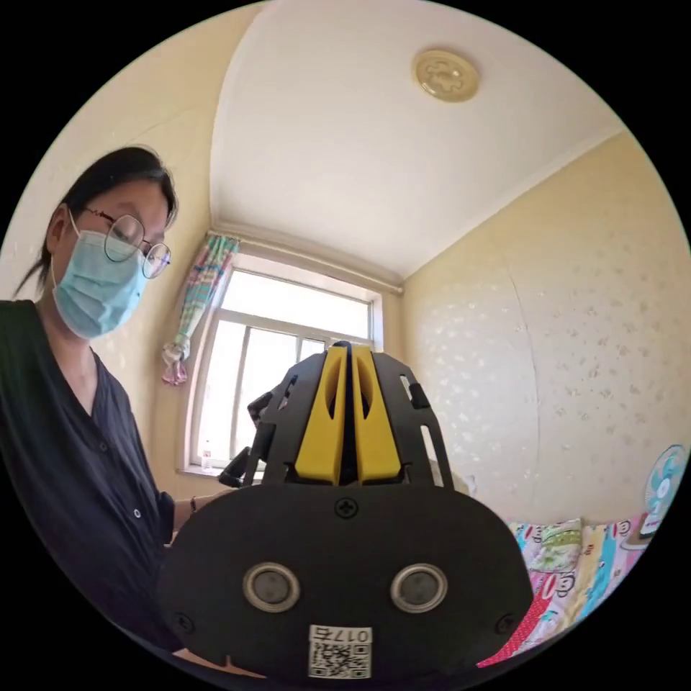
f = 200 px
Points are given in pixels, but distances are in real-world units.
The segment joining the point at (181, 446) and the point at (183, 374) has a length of 0.55 m.
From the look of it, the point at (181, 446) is 1.12 m from the camera.
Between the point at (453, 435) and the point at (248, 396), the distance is 1.69 m.
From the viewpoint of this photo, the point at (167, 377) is 1.16 m away.
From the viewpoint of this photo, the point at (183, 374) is 1.26 m away.
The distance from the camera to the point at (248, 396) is 1.51 m.
